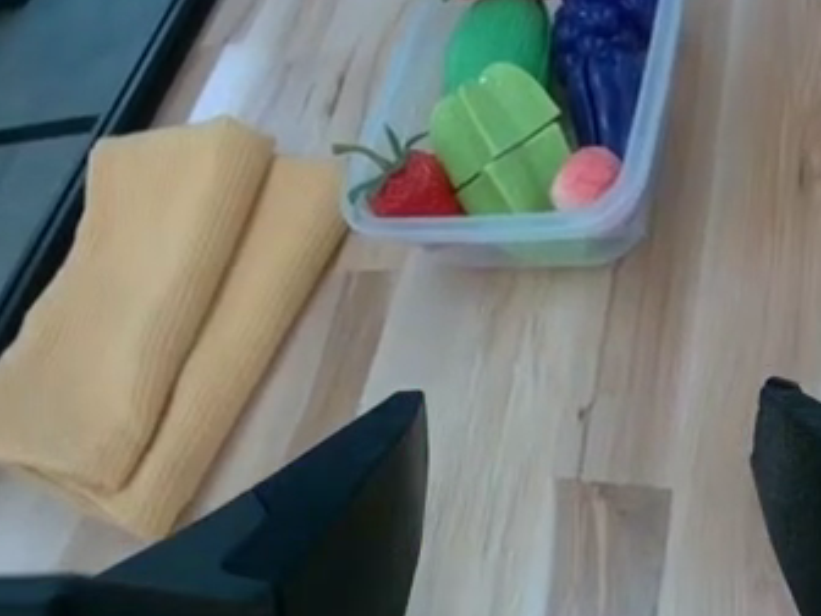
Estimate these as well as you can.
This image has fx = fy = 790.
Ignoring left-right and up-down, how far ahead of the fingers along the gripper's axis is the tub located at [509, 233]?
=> The tub located at [509, 233] is 0.159 metres ahead.
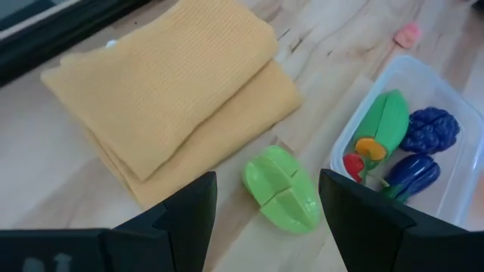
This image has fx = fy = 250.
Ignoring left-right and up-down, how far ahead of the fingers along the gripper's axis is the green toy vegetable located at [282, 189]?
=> The green toy vegetable located at [282, 189] is 0.071 metres ahead.
